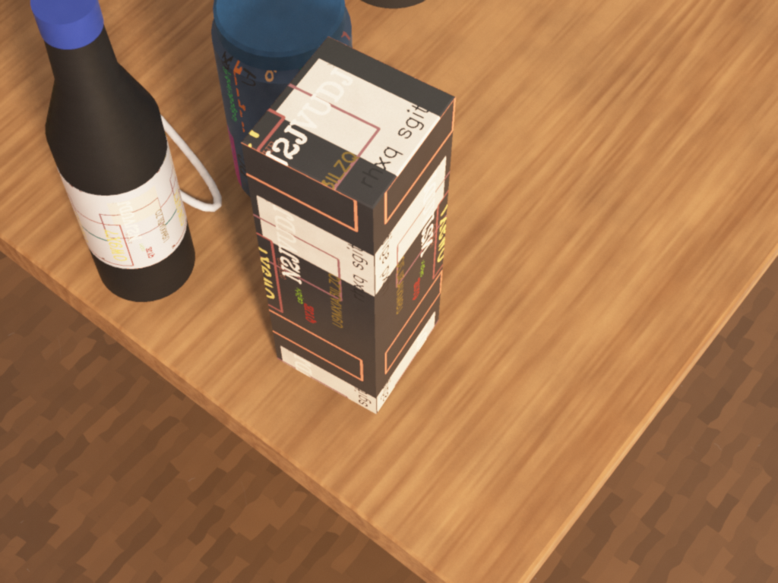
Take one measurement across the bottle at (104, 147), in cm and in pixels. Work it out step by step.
True size ≈ 5.8 cm
Opposite edges: (55, 160), (164, 132)
Apparent size = √((164 − 55)² + (160 − 132)²) = 113 px
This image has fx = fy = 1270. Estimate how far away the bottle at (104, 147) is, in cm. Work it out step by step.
Distance = focal length × true size / apparent size = 1270 × 5.8 / 113 = 65.2 cm
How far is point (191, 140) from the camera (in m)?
0.824
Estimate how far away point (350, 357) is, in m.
0.683
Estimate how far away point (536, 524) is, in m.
0.696
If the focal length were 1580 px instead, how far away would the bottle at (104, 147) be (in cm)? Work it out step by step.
Distance = focal length × true size / apparent size = 1580 × 5.8 / 113 = 81.1 cm
